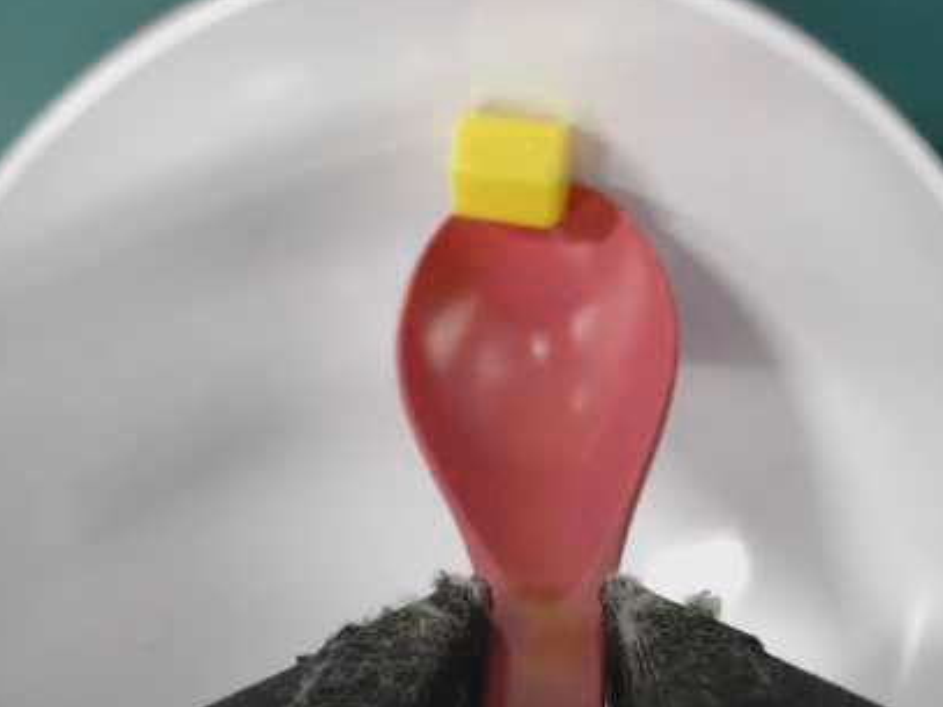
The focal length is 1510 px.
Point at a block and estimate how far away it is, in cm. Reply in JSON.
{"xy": [513, 161], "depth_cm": 19.4}
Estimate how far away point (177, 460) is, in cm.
22.8
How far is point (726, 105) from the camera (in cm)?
19.2
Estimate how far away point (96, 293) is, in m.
0.208
